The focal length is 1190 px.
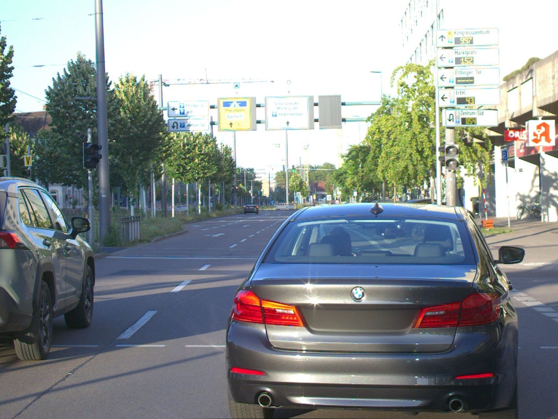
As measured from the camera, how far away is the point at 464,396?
6.59 meters

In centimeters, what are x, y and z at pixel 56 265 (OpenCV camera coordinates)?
(-202, 50, 1086)

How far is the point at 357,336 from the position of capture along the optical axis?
670 centimetres

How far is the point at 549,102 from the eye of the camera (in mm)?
47998

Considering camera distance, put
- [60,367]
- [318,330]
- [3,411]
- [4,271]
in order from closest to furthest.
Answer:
[318,330], [3,411], [4,271], [60,367]

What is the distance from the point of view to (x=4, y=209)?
10.1m

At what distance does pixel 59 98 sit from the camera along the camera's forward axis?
45.0m

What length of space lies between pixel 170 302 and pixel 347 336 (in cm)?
1013

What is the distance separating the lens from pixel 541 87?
49568 millimetres

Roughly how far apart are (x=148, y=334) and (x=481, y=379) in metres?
6.97

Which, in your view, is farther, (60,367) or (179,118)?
(179,118)

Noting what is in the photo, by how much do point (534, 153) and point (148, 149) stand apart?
63.8 ft

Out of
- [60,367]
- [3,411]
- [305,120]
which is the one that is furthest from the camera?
[305,120]

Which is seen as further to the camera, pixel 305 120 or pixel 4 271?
pixel 305 120

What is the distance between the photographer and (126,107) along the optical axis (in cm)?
4539

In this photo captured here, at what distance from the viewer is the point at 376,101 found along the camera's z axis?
68.4 meters

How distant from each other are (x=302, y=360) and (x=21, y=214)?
462 centimetres

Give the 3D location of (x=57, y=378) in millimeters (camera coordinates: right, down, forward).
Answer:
(-1853, 1401, 9991)

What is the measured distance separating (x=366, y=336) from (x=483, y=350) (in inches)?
25.5

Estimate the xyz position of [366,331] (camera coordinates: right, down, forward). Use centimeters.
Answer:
(49, 69, 679)

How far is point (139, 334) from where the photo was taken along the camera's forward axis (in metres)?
13.1

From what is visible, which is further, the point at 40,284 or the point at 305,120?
the point at 305,120

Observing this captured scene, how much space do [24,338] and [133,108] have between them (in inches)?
1769
